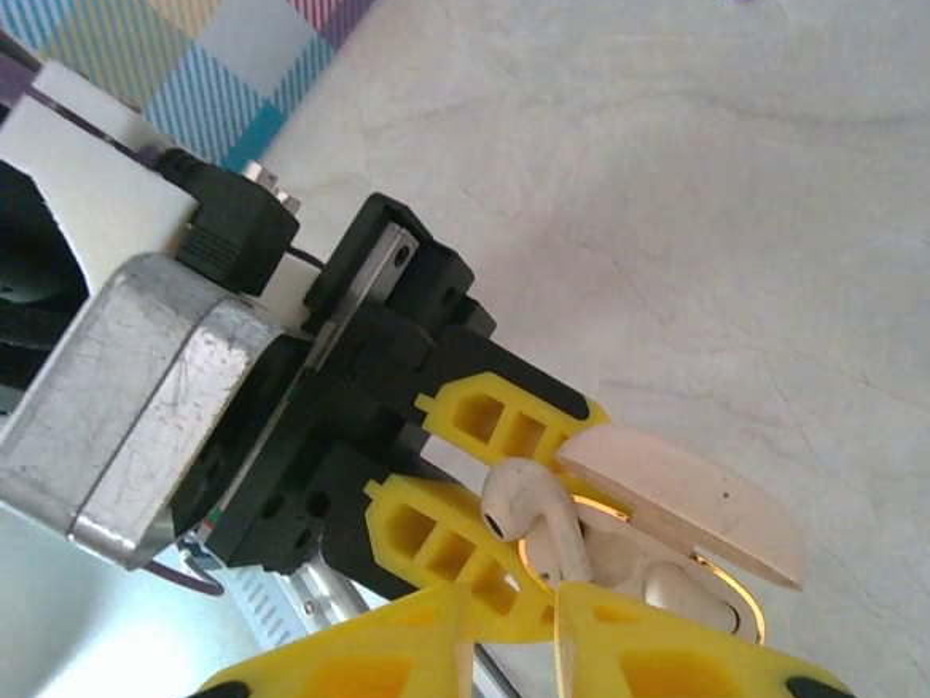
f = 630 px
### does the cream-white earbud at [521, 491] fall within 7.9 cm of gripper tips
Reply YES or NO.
YES

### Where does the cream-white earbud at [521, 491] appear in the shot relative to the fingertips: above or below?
above

